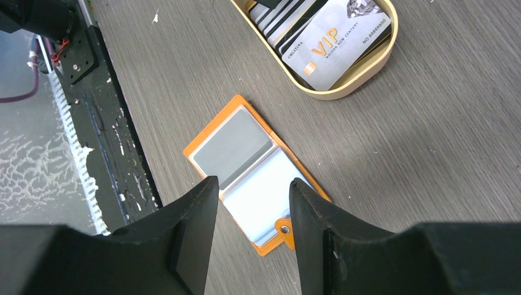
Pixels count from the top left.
<question>Suppose the picture is shown in a mirror. Does the oval tan tray located at column 370, row 66 then appear on the right?</question>
<answer>no</answer>
<question>If the two vertical halves of the frame changed places, would the part of the oval tan tray located at column 370, row 66 be found to the left of the centre line?</question>
<answer>yes</answer>
